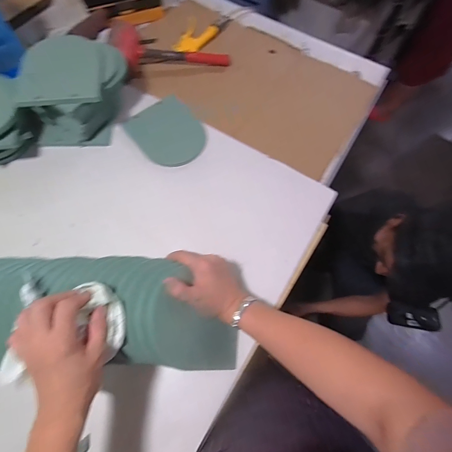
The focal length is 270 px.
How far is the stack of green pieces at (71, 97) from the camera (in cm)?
56.4
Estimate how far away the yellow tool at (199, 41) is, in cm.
76.2
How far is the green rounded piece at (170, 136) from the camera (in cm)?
60.8
